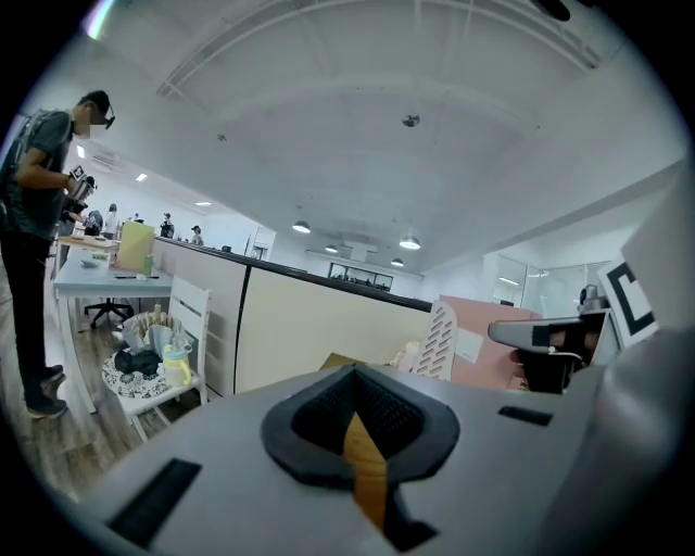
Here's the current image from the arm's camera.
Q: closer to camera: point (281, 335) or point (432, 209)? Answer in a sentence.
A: Depth-wise, of point (281, 335) and point (432, 209), the nearer is point (281, 335).
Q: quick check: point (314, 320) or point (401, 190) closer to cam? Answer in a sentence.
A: The nearer to the camera, of point (314, 320) and point (401, 190), is point (314, 320).
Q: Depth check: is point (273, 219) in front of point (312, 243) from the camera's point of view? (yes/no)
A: Yes
